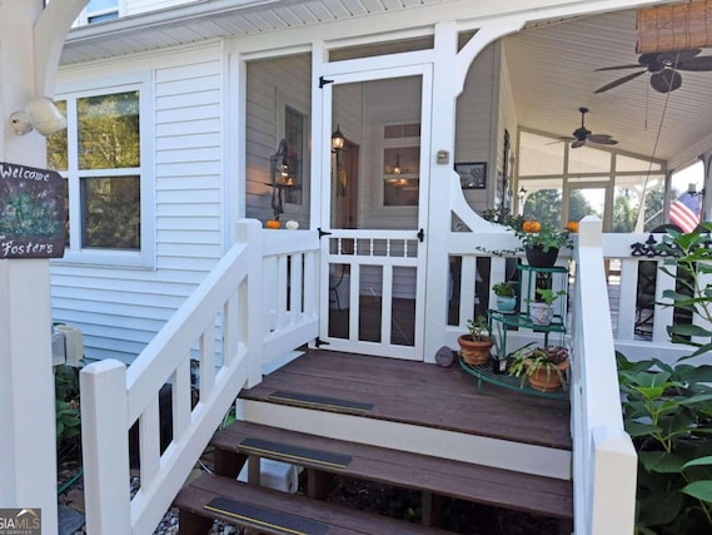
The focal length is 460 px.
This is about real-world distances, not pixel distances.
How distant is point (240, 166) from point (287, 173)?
77 cm

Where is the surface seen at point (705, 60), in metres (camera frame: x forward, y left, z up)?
(3.90, -2.98, 1.76)

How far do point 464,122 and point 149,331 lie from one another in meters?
3.85

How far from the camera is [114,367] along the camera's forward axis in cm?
159

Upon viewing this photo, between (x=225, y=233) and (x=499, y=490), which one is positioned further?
(x=225, y=233)

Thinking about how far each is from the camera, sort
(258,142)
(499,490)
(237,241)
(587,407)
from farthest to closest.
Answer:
(258,142), (237,241), (499,490), (587,407)

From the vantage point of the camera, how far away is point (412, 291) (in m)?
3.60

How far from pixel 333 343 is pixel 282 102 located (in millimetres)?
2611

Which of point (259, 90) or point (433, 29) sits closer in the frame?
point (433, 29)

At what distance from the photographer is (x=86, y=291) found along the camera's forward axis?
449 cm

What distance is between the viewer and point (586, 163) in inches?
400

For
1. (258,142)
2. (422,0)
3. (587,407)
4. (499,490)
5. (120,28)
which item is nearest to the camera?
(587,407)

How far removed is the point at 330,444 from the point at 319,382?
47cm

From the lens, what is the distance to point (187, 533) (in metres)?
1.97

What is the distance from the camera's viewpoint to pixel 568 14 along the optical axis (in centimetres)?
268

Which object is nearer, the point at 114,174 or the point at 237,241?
the point at 237,241

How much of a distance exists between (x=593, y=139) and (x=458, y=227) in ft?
15.6

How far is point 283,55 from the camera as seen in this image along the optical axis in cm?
346

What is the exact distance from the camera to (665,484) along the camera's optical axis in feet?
5.31

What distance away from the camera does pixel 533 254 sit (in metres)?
2.56

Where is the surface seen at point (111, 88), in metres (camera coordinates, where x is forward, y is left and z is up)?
(4.13, 2.17, 1.59)

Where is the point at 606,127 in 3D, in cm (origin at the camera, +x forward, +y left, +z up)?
(794, -433, 242)

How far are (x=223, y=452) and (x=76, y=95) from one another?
3.78 meters
